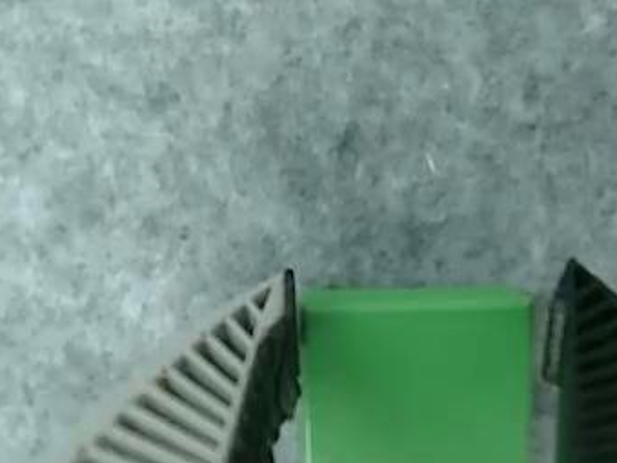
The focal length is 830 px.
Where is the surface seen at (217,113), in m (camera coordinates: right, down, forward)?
(-0.014, -0.018, 0.129)

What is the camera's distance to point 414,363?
127 millimetres

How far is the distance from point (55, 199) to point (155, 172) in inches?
0.61

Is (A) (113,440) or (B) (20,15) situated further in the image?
(B) (20,15)

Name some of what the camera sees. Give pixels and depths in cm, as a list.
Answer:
- green square (417,398): 12.8 cm

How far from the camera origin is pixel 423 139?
5.17 inches

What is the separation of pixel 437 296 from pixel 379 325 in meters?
0.011

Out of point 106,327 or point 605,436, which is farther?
point 106,327

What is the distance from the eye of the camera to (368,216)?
133 mm

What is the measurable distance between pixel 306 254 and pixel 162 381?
0.038 meters

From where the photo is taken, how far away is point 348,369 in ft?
0.416

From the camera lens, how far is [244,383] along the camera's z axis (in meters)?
0.100

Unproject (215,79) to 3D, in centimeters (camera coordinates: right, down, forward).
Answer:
(-1.4, -2.4, 12.8)

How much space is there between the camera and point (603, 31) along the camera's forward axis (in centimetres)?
12.9

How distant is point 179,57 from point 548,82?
0.193 ft

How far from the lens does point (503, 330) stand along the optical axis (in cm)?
12.6

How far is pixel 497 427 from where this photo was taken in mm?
129
